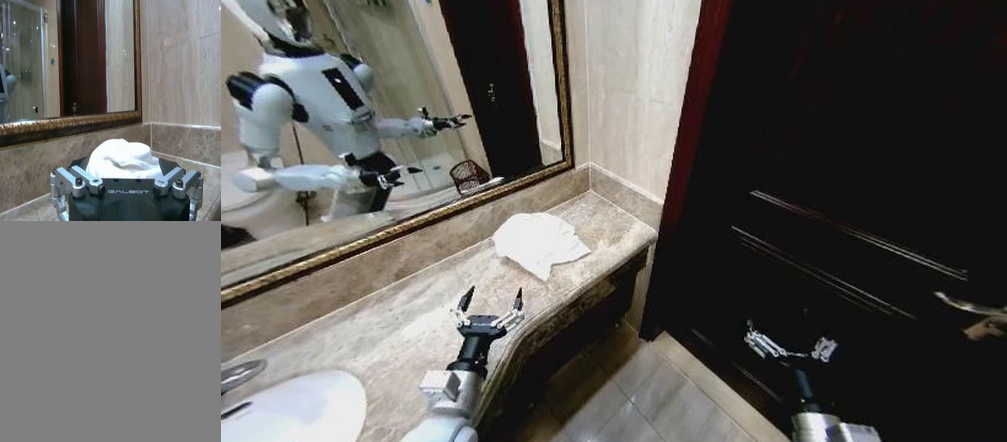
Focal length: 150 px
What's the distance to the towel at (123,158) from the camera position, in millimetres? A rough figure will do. The depth is 412 mm.
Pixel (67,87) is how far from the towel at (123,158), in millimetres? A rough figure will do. 1180 mm or so.
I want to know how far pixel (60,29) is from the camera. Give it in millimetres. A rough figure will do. 1443 mm or so.
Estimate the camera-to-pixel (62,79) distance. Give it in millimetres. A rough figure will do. Looks like 1464 mm.
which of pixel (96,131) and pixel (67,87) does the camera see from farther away I think pixel (67,87).
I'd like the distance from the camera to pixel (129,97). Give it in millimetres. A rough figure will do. Depth: 873 mm.
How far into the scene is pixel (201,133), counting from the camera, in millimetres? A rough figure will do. Looks like 594 mm.
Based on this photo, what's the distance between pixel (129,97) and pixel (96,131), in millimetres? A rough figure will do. It comes to 375 mm.
